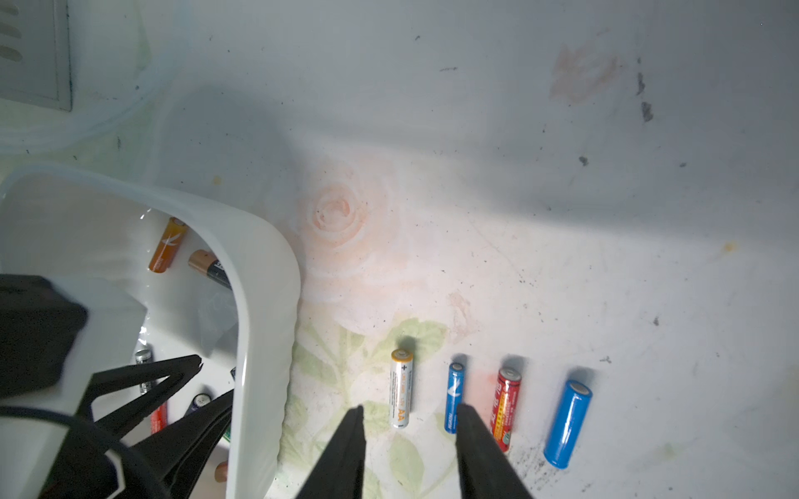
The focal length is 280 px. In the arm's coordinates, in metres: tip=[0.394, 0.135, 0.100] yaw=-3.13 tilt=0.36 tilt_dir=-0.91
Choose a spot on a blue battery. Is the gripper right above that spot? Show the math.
Blue battery: pixel (575, 401)
Where the gripper would land: (433, 314)
Gap right in the picture ≈ 0.084 m
Gap up in the picture ≈ -0.038 m
Picture right, in the arm's axes = (cos(yaw), sin(yaw)) = (cos(-3.13), sin(-3.13)) = (-1.000, -0.012)
Picture up, in the arm's axes = (-sin(yaw), cos(yaw)) = (0.012, -1.000)
Move = gap right × picture right + gap up × picture up = 0.084 × (-1.000, -0.012) + (-0.038) × (0.012, -1.000) = (-0.084, 0.037) m
Goal = tip + move = (0.394, 0.135) + (-0.084, 0.037) = (0.310, 0.172) m
Distance to move = √((-0.084)² + 0.037²) = 0.092 m
Lined up (within 0.02 m)? 0.092 ≥ 0.02, so no
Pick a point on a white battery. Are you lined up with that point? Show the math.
White battery: pixel (400, 378)
Where the gripper would land: (433, 314)
Gap right in the picture ≈ -0.018 m
Gap up in the picture ≈ -0.038 m
Picture right, in the arm's axes = (cos(yaw), sin(yaw)) = (cos(-3.13), sin(-3.13)) = (-1.000, -0.012)
Picture up, in the arm's axes = (-sin(yaw), cos(yaw)) = (0.012, -1.000)
Move = gap right × picture right + gap up × picture up = -0.018 × (-1.000, -0.012) + (-0.038) × (0.012, -1.000) = (0.018, 0.038) m
Goal = tip + move = (0.394, 0.135) + (0.018, 0.038) = (0.412, 0.173) m
Distance to move = √(0.018² + 0.038²) = 0.042 m
Lined up (within 0.02 m)? 0.042 ≥ 0.02, so no
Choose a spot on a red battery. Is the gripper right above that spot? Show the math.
Red battery: pixel (509, 380)
Where the gripper would land: (433, 314)
Gap right in the picture ≈ 0.048 m
Gap up in the picture ≈ -0.032 m
Picture right, in the arm's axes = (cos(yaw), sin(yaw)) = (cos(-3.13), sin(-3.13)) = (-1.000, -0.012)
Picture up, in the arm's axes = (-sin(yaw), cos(yaw)) = (0.012, -1.000)
Move = gap right × picture right + gap up × picture up = 0.048 × (-1.000, -0.012) + (-0.032) × (0.012, -1.000) = (-0.048, 0.031) m
Goal = tip + move = (0.394, 0.135) + (-0.048, 0.031) = (0.346, 0.166) m
Distance to move = √((-0.048)² + 0.031²) = 0.057 m
Lined up (within 0.02 m)? 0.057 ≥ 0.02, so no
